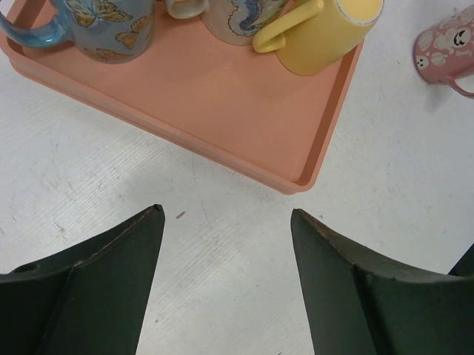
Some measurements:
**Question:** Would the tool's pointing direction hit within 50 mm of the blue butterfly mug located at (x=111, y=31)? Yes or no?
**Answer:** No.

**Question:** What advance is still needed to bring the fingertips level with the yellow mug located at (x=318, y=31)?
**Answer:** 207 mm.

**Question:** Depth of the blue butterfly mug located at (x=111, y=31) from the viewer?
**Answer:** 234 mm.

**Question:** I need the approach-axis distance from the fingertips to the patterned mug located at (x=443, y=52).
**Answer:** 297 mm.

